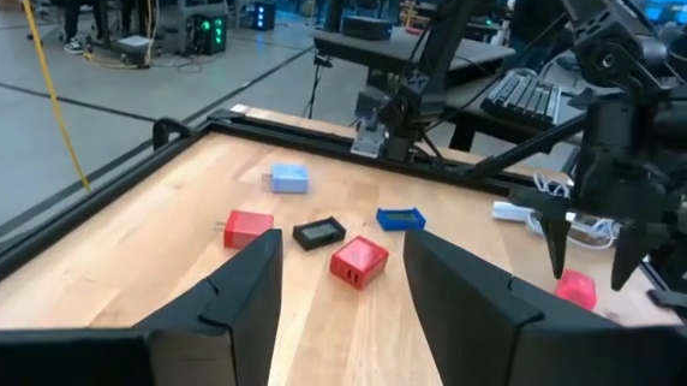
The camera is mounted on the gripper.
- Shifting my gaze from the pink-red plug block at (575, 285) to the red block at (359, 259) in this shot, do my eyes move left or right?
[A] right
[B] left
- B
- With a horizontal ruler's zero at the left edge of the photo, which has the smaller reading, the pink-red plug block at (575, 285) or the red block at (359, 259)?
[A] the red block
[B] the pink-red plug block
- A
